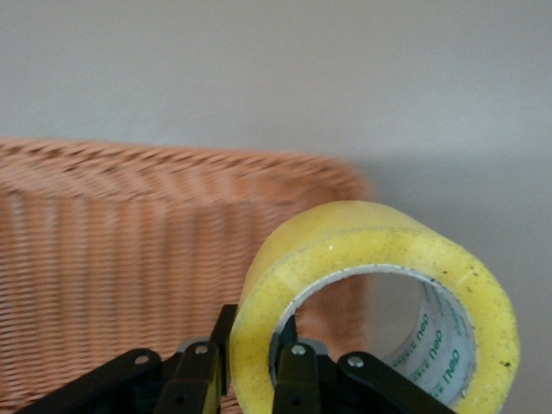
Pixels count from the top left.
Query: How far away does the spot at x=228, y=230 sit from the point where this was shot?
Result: Approximately 272mm
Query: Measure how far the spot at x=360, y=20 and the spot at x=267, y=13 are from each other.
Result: Approximately 74mm
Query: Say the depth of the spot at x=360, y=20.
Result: Approximately 263mm
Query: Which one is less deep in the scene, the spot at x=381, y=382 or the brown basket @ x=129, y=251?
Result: The spot at x=381, y=382
